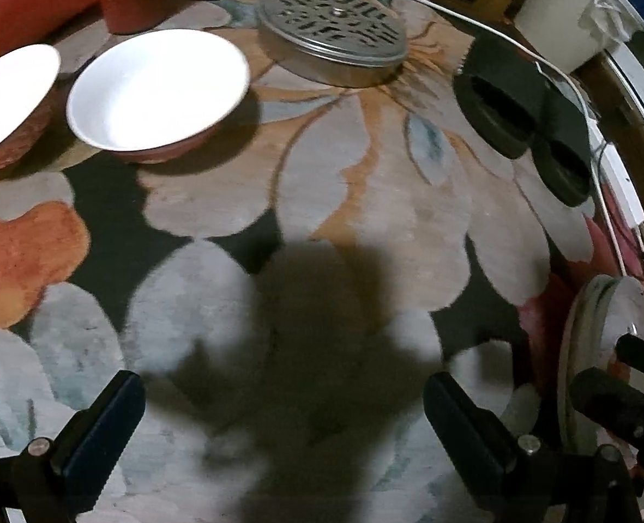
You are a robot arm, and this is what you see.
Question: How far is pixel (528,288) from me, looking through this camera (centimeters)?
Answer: Maybe 24.8 centimeters.

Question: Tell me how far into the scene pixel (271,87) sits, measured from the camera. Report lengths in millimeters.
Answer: The depth is 236 millimeters.

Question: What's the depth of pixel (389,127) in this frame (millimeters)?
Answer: Roughly 254 millimeters.

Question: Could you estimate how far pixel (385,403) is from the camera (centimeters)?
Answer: It's about 18.7 centimeters away.

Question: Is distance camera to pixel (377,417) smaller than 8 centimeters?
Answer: No

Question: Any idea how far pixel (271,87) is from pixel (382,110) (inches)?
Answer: I get 3.6 inches.

